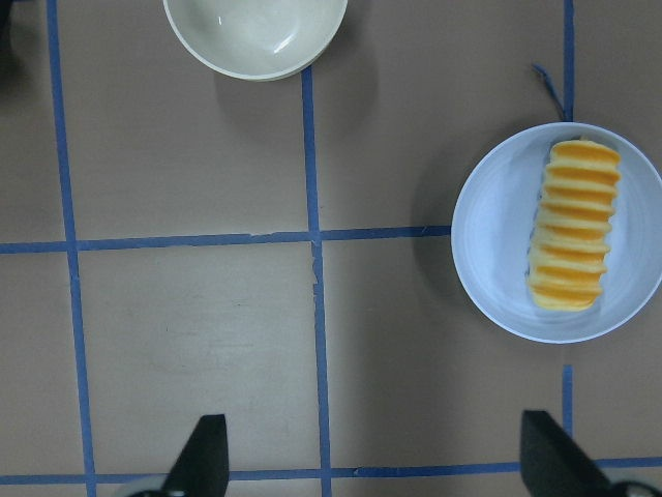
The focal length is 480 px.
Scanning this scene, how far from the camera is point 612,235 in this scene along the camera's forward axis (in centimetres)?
45.7

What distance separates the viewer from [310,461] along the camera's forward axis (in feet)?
1.59

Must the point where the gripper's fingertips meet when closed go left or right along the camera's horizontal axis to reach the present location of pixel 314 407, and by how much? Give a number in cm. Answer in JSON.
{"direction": "left", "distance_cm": 3.1}

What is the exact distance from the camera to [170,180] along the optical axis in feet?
1.52

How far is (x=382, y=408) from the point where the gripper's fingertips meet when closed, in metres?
0.34

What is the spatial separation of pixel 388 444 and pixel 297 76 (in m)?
0.37

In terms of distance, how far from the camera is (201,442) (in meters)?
0.13

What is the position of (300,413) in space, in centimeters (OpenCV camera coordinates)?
(-3.3, 16.3, 48.1)

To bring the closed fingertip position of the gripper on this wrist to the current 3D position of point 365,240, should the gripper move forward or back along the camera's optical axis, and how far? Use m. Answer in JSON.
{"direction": "forward", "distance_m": 0.305}

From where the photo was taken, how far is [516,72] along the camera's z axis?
449 mm

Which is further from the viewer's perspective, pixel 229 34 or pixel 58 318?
pixel 58 318

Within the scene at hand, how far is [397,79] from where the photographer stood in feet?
1.48

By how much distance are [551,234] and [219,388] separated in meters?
0.35

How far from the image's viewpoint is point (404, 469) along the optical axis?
0.48 metres

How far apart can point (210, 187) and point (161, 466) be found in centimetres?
28.7

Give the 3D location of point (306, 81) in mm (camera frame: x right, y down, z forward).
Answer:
(-26, -160, 454)

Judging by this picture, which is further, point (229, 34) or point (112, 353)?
point (112, 353)

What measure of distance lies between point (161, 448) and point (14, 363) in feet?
0.56

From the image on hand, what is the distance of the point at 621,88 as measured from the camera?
44.8 centimetres

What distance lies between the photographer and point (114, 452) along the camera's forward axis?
488 millimetres

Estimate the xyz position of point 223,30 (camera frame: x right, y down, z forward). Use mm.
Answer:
(-101, -201, 440)

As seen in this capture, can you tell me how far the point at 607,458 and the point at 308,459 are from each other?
0.30 meters

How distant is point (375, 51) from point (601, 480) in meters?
0.42

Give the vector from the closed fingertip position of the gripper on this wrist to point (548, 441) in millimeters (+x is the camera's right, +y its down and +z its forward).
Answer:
(44, -7, -35)
